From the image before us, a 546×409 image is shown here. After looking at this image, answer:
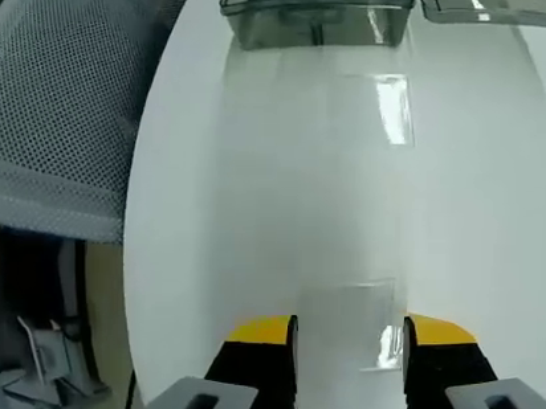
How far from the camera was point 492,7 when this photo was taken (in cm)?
9.4

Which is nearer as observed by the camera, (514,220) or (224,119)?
(514,220)

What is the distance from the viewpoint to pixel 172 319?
0.531 ft

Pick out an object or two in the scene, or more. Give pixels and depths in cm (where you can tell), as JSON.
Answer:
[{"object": "clear divider", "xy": [353, 320]}, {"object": "mesh chair", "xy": [54, 95]}, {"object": "white table", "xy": [532, 201], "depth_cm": 11.6}]

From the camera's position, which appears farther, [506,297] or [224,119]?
[224,119]

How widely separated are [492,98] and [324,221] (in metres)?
0.139

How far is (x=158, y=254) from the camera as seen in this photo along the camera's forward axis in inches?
6.74

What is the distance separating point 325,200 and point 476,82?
0.131 m

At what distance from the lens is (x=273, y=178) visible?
15.9 centimetres

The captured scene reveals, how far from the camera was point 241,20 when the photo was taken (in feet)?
0.476

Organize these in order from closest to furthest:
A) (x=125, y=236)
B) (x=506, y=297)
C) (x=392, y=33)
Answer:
(x=506, y=297)
(x=392, y=33)
(x=125, y=236)

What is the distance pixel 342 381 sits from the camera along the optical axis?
13.1 centimetres

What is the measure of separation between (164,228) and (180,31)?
16.9 cm

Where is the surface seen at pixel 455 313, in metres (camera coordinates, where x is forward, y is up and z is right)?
(0.121, -0.062, 0.096)

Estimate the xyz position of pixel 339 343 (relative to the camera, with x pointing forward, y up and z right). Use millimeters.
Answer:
(135, -76, 32)

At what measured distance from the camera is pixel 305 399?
0.440ft

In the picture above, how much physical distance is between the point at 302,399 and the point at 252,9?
0.225m

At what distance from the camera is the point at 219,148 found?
17.2cm
